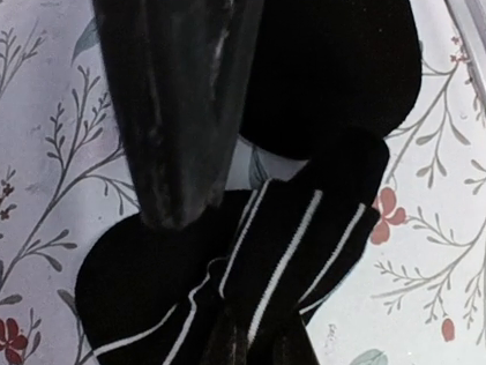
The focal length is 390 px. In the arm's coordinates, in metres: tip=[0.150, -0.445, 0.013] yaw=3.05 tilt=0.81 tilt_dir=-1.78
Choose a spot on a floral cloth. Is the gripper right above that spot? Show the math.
Floral cloth: at (12, 176)
Going straight down, the gripper lands at: (259, 324)
Error right in the image ~ -0.083 m
Error up in the image ~ 0.041 m
Image right, in the arm's axes = (cos(yaw), sin(yaw)) = (cos(3.05), sin(3.05)) = (-0.996, 0.091)
Image up, in the arm's axes = (-sin(yaw), cos(yaw)) = (-0.091, -0.996)
Move = error right * image right + error up * image up = -0.083 * (-0.996, 0.091) + 0.041 * (-0.091, -0.996) = (0.079, -0.048) m
New position = tip + move = (0.150, -0.445) + (0.079, -0.048) = (0.229, -0.493) m
Length of the move = sqrt(0.079**2 + (-0.048)**2) = 0.092 m
Lined up (within 0.02 m)? 0.092 >= 0.02, so no
